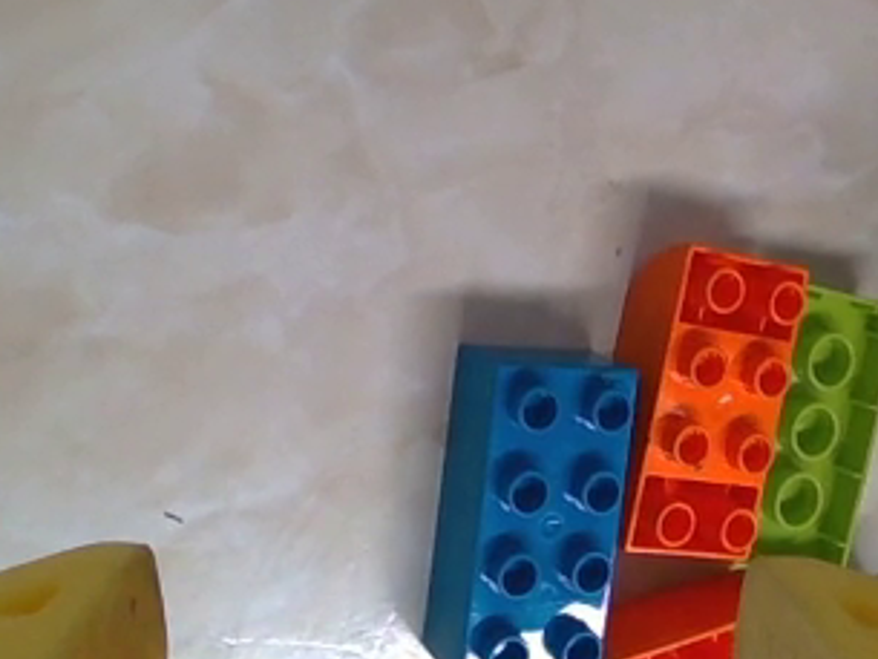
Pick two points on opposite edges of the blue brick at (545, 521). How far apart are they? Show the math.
True size ≈ 3.7 cm
Endpoints: (439, 509), (622, 531)
Apparent size = √((622 - 439)² + (531 - 509)²) = 184 px
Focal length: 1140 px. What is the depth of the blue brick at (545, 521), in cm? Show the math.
Distance from the camera = focal length · true size / apparent size = 1140 · 3.7 / 184 = 22.9 cm
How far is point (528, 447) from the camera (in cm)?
21.7
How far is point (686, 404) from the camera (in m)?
0.231
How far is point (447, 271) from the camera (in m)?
0.229
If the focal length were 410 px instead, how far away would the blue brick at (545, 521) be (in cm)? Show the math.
Distance from the camera = focal length · true size / apparent size = 410 · 3.7 / 184 = 8.2 cm
